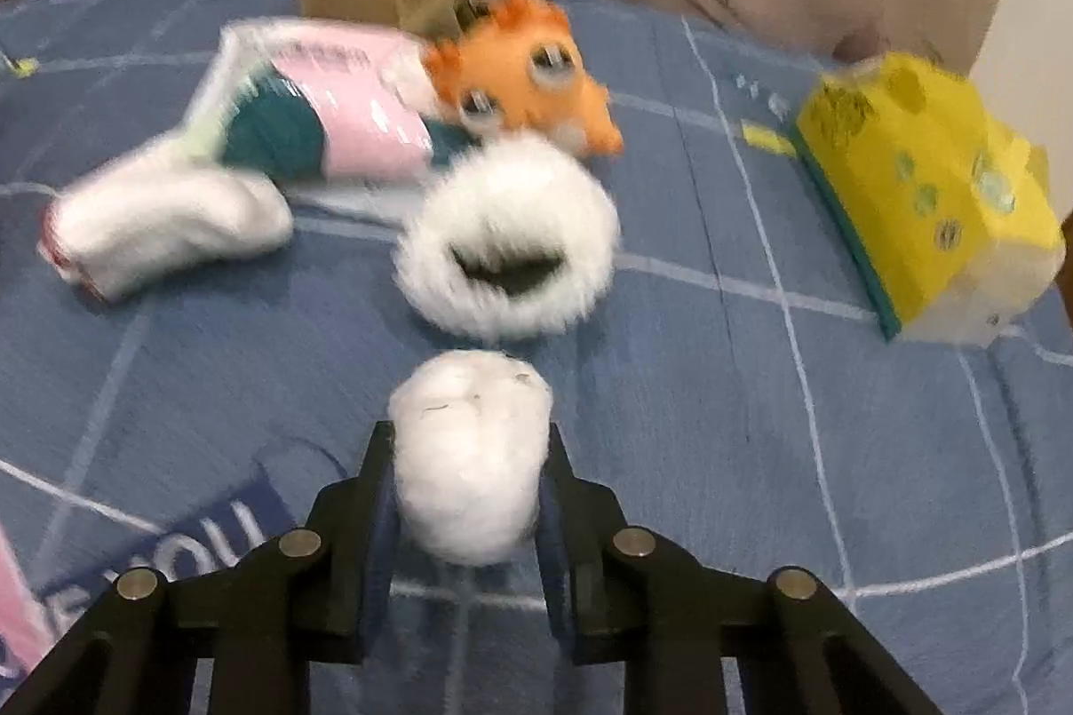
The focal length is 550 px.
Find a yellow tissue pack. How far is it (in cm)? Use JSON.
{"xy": [910, 198], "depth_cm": 18.5}
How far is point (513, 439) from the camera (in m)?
0.10
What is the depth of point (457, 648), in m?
0.12
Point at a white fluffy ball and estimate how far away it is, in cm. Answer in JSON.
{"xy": [470, 415], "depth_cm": 10.1}
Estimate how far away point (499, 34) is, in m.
0.17
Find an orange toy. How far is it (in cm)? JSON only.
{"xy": [514, 74], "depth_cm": 17.6}
